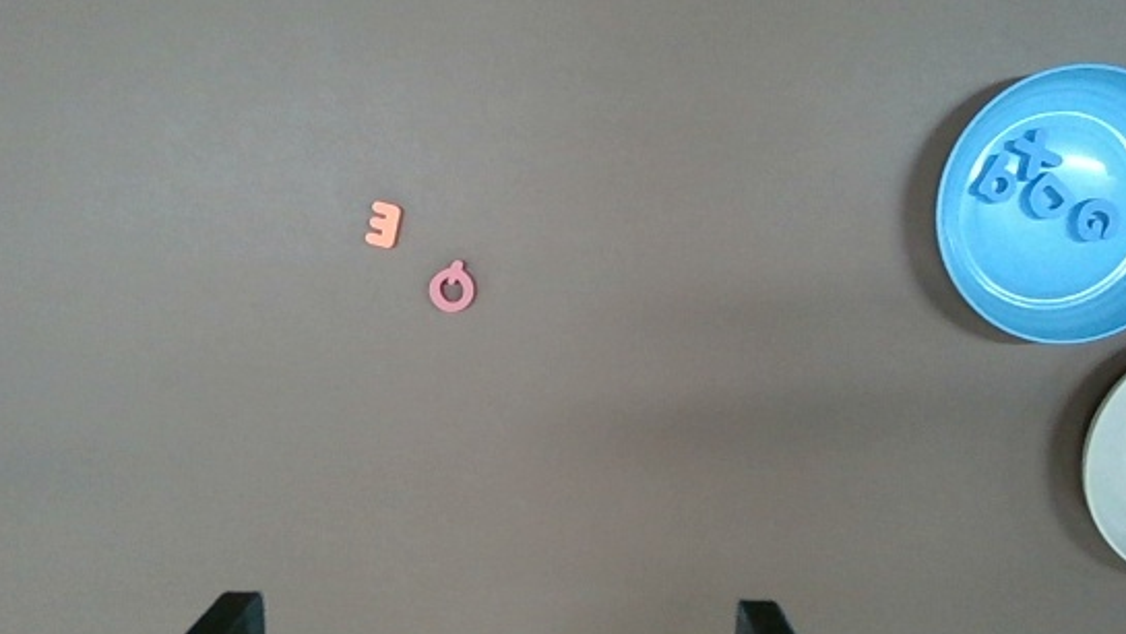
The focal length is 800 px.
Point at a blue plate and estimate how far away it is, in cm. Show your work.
Pixel: (1071, 207)
Endpoints: (1071, 67), (1071, 341)
Apparent size = 341 - 67 = 274 px
True size ≈ 19.6 cm
Depth = focal length · true size / apparent size = 800 · 19.6 / 274 = 57.2 cm
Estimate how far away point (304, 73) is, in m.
0.581
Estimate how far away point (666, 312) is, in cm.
60.5
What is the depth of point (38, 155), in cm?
58.9
